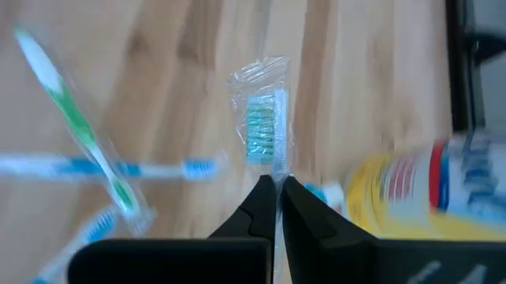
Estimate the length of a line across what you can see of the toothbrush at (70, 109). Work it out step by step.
Real span ≈ 18.7 cm
Edges: (20, 29), (138, 216)
Span in pixels = √((138 - 20)² + (216 - 29)²) = 221 px
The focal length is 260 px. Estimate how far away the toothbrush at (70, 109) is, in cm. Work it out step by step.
Distance from the camera = focal length · real span / span in pixels = 260 · 18.7 / 221 = 22.0 cm
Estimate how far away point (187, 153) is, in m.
0.232
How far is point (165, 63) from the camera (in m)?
0.245
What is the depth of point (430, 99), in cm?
33.6
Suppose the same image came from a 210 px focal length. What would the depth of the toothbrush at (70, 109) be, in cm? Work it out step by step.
Distance from the camera = focal length · real span / span in pixels = 210 · 18.7 / 221 = 17.8 cm
